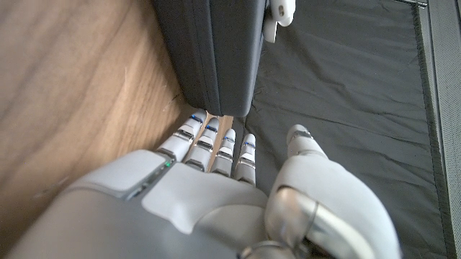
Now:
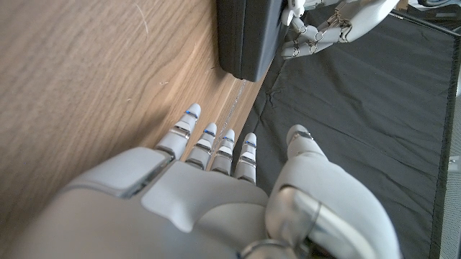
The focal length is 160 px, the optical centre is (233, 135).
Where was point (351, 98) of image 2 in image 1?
[333, 84]
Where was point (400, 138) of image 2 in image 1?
[388, 114]
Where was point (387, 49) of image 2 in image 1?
[355, 26]
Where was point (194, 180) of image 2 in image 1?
moved
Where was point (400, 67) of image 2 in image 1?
[371, 42]
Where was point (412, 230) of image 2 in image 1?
[421, 206]
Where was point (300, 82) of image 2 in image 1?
[279, 77]
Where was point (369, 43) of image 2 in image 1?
[337, 23]
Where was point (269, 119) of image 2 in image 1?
[256, 124]
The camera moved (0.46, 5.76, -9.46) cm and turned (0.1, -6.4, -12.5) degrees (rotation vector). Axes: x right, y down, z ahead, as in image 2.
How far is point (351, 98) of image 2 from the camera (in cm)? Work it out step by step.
Same point in image 1: (333, 84)
Lens distortion: small
Corrected for the turn = (333, 84) rotated by (-0.1, 6.4, 12.5) degrees = (369, 107)
Shift in x = 369 - 351 = 18 px
Pixels from centre = 369 - 233 = 136 px
Depth = (focal length * move right - pixels from centre * move ahead) / shift = (160 * 0.46 - 136 * (-9.46)) / 18 = (73.6 - (-1286.56)) / 18 = 1360.16 / 18 = 75.6 cm
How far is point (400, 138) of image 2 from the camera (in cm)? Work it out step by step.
Same point in image 1: (388, 114)
Lens distortion: small
Corrected for the turn = (388, 114) rotated by (-0.1, 6.4, 12.5) degrees = (428, 152)
Shift in x = 428 - 400 = 28 px
Pixels from centre = 428 - 233 = 195 px
Depth = (focal length * move right - pixels from centre * move ahead) / shift = (160 * 0.46 - 195 * (-9.46)) / 28 = (73.6 - (-1844.7)) / 28 = 1918.3 / 28 = 68.5 cm
